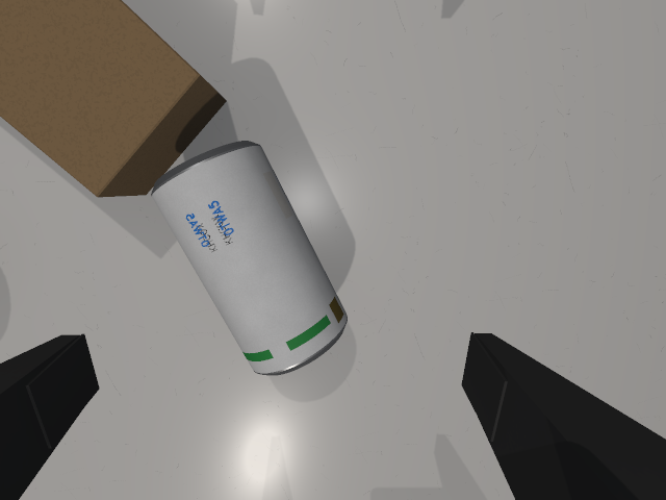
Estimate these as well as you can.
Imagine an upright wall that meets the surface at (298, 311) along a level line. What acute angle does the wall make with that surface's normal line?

24 deg

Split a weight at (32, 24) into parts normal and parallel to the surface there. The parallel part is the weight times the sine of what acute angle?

0 deg

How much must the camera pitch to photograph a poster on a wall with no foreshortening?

80 deg

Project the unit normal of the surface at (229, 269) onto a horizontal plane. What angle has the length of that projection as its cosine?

78 deg

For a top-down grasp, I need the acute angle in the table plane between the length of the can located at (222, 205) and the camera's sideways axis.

64 deg

